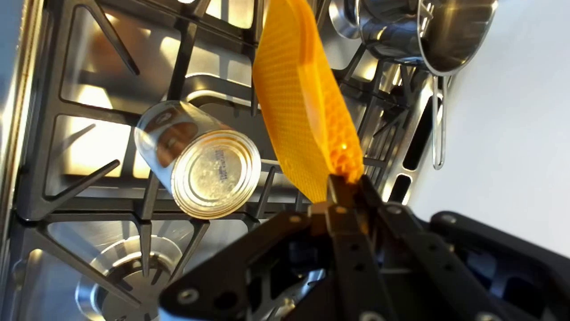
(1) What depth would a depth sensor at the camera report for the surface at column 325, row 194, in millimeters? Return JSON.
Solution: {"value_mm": 180}
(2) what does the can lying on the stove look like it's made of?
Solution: it looks like it's made of metal.
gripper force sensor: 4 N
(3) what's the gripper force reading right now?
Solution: it's 4 N
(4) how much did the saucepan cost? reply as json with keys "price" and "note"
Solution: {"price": null, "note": "can't tell the price from a photo"}
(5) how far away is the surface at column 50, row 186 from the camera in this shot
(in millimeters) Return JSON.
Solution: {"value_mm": 293}
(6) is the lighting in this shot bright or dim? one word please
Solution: bright
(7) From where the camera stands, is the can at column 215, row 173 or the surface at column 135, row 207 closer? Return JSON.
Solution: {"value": "can at column 215, row 173"}
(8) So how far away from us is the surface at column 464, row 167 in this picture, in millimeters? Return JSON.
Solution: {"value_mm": 619}
